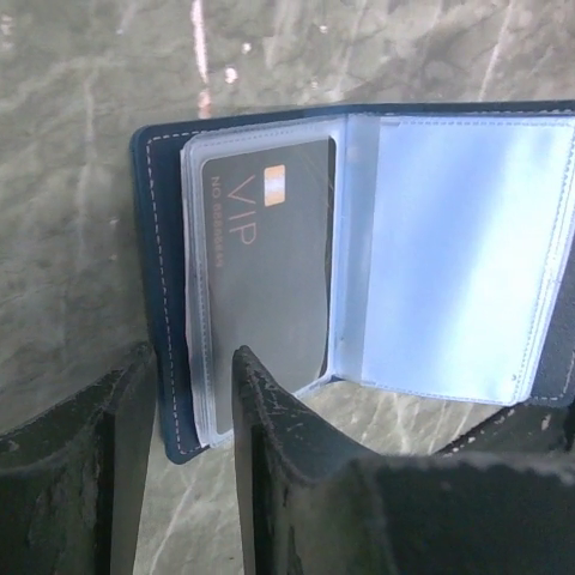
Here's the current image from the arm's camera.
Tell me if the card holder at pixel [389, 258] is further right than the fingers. yes
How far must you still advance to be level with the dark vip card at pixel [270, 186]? 40 mm
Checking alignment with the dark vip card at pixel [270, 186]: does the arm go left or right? right
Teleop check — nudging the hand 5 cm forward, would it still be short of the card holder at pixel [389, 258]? no
